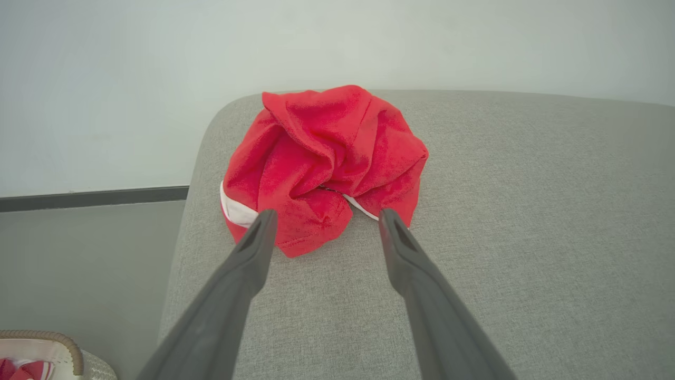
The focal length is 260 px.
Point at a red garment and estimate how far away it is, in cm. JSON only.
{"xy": [331, 146], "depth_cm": 16.2}
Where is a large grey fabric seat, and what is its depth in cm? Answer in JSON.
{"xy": [542, 228], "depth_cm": 21.5}
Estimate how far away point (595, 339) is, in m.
0.173
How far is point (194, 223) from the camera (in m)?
0.227
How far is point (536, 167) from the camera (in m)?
0.253
